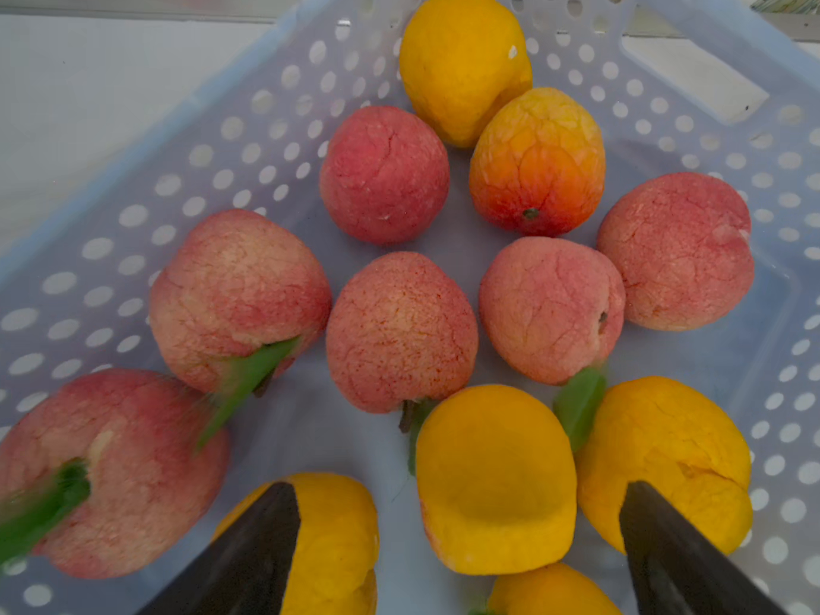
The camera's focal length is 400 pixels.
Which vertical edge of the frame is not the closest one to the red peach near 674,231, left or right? Left.
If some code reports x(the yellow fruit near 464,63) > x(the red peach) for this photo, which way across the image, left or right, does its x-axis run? Left.
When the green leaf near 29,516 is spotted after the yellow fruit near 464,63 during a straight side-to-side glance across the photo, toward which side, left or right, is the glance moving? Left.
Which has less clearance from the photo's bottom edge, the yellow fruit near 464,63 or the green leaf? The green leaf.
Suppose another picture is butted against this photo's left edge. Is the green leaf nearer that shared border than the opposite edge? Yes.
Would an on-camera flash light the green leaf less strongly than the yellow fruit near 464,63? No.
